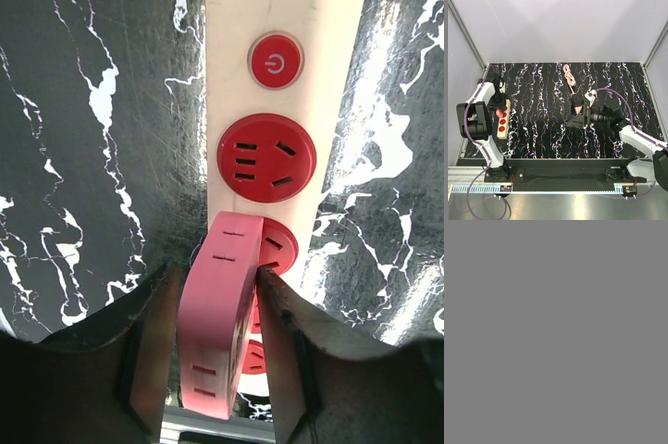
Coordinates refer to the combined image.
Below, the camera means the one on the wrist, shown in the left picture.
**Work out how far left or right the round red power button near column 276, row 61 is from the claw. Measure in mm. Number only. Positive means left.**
-18

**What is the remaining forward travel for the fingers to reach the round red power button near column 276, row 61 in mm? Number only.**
26

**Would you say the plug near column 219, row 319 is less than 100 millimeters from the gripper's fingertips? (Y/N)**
Y

